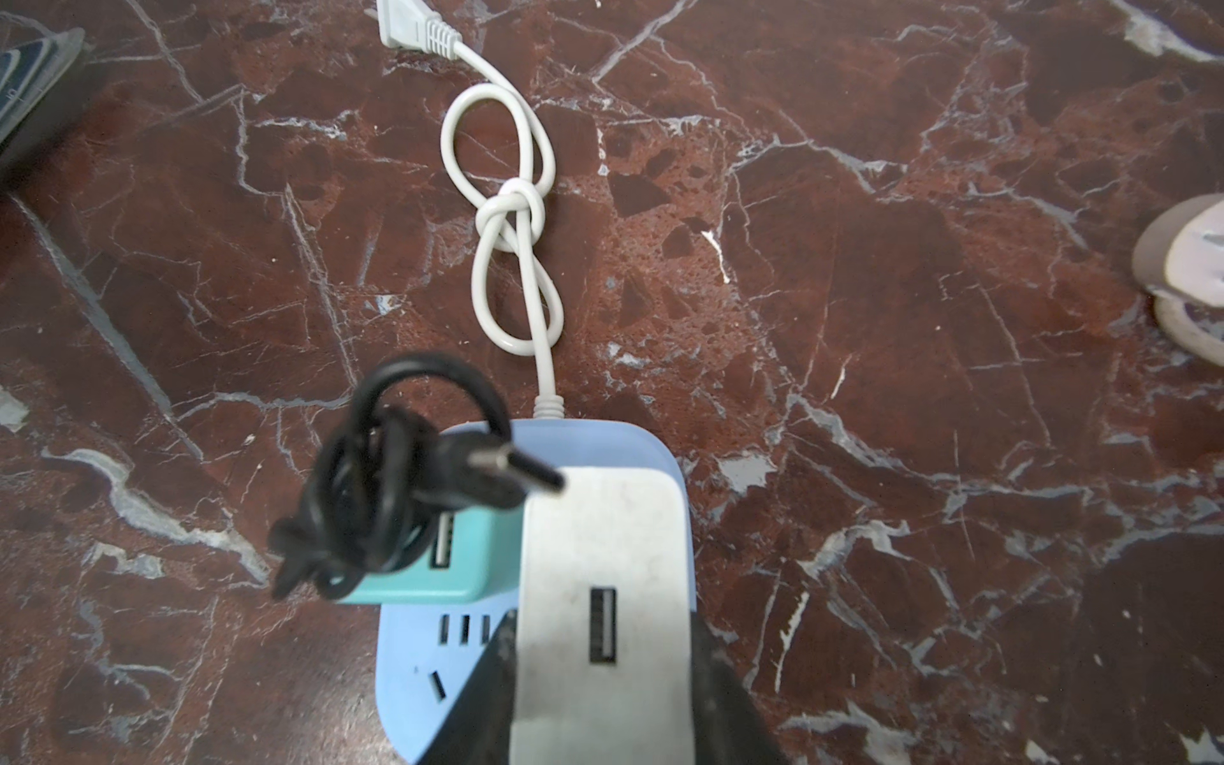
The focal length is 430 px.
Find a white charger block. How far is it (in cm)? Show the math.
Position in the image: (605, 535)
Edge pixels: (517, 616), (689, 616)
Span in pixels = 689 - 517 = 172 px
Real span: about 3.2 cm
Distance = focal length * real span / span in pixels = 430 * 3.2 / 172 = 8.0 cm
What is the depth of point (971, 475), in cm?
16.3
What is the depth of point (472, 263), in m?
0.20
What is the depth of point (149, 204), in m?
0.23
